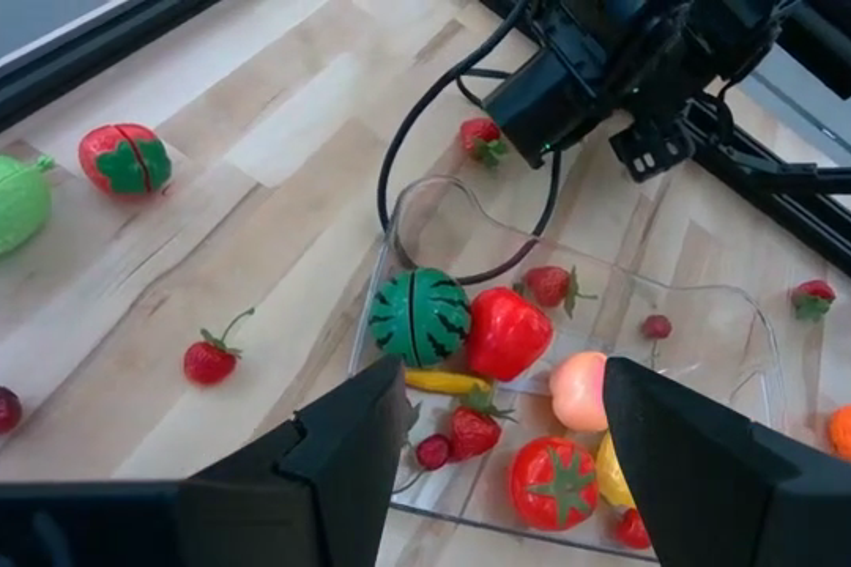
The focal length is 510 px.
The sideways direction that takes the gripper toward the red tomato at x=555, y=481 is right.
direction to move the strawberry at x=549, y=287 to reach the striped green melon, left or right: left
The strawberry at x=549, y=287 is the target; the vertical direction the red tomato at x=555, y=481 needs to travel in the image is up.
